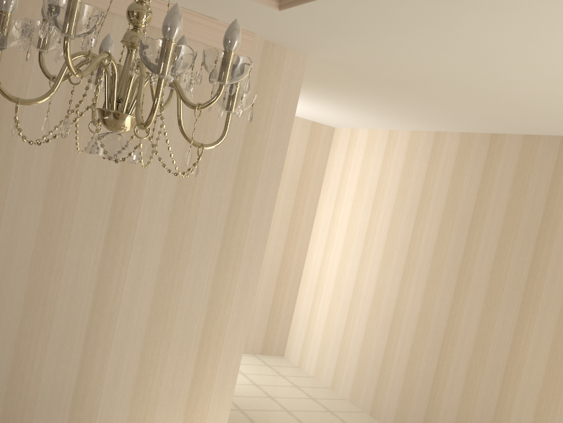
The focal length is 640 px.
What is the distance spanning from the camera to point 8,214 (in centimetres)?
297

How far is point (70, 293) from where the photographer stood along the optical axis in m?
3.15

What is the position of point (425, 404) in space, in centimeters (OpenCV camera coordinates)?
(112, 151, 491)

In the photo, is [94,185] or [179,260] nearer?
[94,185]

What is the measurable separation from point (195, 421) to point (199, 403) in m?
0.10

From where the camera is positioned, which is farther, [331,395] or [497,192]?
[331,395]

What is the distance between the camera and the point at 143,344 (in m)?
3.36

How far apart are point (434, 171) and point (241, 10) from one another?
9.17 feet

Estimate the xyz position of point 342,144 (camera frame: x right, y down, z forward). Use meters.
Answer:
(0.62, -0.68, 6.55)

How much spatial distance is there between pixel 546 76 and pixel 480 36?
0.56 m

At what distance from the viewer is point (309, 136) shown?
6590 millimetres

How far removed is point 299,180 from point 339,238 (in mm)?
767

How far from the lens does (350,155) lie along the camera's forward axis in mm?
6391

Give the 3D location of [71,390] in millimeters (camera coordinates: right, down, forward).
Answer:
(-1061, 902, 3211)

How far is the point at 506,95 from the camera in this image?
11.4 ft

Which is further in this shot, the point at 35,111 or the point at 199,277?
the point at 199,277

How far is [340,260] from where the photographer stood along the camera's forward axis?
6.22 metres

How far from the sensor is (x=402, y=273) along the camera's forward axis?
5.41 meters

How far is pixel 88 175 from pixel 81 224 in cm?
24

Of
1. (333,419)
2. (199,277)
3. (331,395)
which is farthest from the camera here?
(331,395)

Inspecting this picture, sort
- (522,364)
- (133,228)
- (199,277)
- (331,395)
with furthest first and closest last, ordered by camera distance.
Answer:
(331,395), (522,364), (199,277), (133,228)

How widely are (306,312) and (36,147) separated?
4.08 metres

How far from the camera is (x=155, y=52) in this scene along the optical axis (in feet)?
3.40
